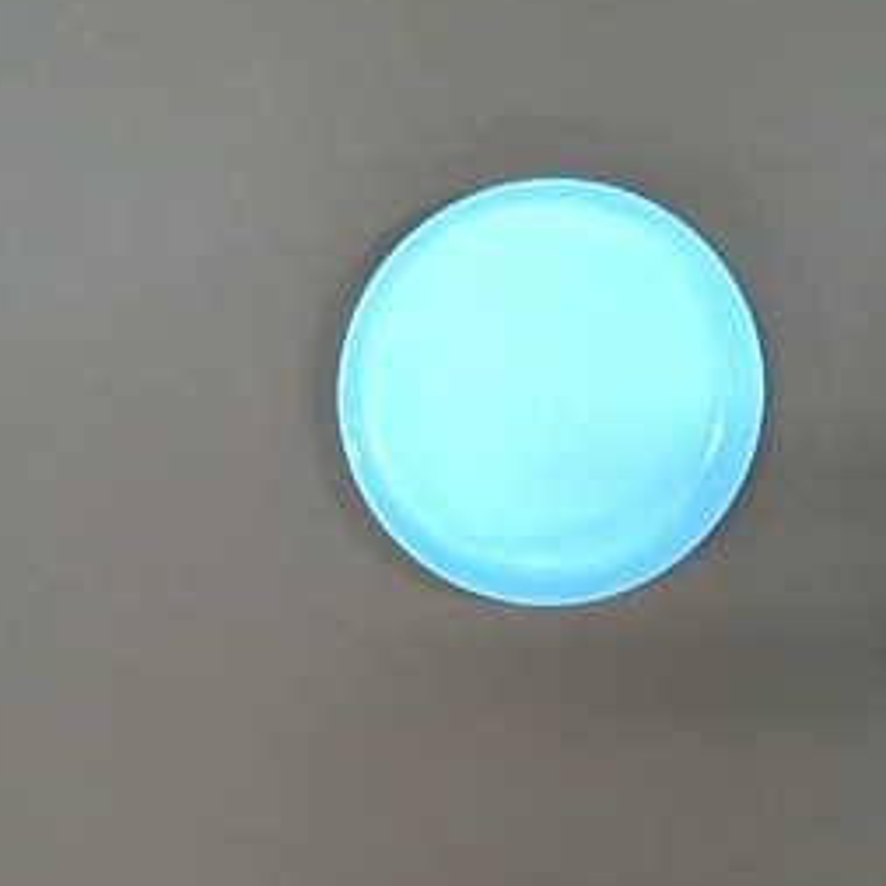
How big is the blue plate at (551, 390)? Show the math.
True span ~ 18.7 cm
Opposite edges: (337, 392), (765, 392)
Span in the image = 765 - 337 = 428 px
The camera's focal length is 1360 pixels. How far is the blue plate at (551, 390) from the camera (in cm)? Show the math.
Distance = focal length * true span / span in the image = 1360 * 18.7 / 428 = 59.4 cm
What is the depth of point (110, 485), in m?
0.613
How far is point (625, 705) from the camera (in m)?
0.631
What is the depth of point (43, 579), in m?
0.618
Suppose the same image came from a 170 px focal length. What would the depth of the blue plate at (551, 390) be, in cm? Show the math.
Distance = focal length * true span / span in the image = 170 * 18.7 / 428 = 7.4 cm
